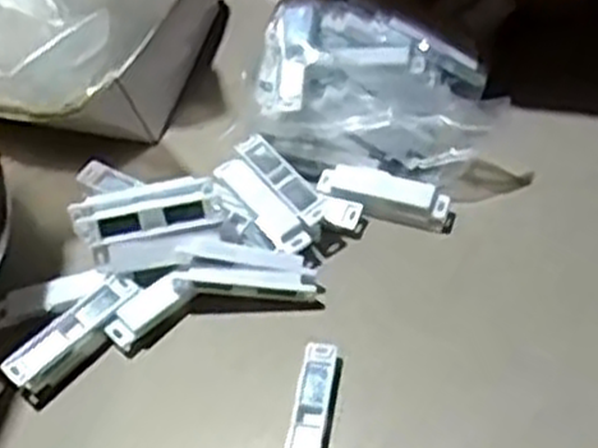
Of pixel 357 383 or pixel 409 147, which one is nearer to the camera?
pixel 357 383

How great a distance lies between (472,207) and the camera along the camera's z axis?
0.630 metres

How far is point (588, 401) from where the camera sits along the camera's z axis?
542 mm

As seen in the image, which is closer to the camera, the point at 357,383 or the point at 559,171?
the point at 357,383

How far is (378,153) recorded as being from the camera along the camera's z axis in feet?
2.131

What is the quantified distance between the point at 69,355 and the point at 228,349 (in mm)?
100

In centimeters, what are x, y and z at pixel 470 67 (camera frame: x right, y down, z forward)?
(12.5, -11.4, 65.5)

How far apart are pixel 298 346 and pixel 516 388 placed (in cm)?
14.4

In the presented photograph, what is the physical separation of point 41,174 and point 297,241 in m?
0.216

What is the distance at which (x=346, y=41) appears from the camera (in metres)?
0.651

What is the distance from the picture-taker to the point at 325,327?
23.74 inches

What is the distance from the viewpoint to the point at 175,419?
601 mm

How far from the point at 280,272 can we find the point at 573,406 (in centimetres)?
20.3

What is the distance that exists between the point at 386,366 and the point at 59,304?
22.1 cm

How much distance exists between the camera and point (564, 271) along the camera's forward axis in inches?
23.70

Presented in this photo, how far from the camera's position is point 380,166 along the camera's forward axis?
2.126 feet

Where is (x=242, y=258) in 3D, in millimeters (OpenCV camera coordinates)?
(-37, 22, 599)

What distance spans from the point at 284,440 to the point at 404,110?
0.780 feet

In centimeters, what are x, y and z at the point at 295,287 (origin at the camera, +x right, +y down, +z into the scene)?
(-0.2, 4.2, 60.0)

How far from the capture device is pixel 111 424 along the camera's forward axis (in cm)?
59.6
